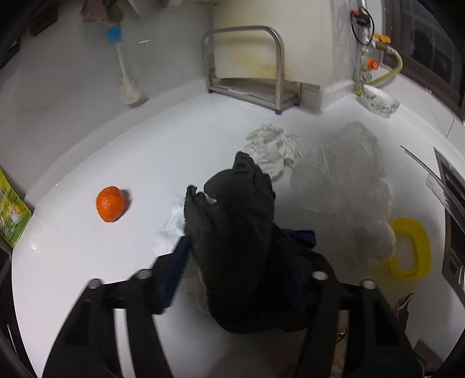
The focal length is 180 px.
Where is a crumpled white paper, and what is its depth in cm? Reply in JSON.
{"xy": [276, 148], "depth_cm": 17.8}
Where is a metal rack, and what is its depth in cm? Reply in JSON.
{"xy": [279, 72], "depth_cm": 23.4}
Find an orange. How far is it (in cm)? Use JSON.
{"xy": [109, 207], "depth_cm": 16.5}
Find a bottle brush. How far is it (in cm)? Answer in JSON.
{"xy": [125, 73], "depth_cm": 24.2}
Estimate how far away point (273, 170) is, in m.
0.181
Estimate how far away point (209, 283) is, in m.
0.096
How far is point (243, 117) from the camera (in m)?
0.294
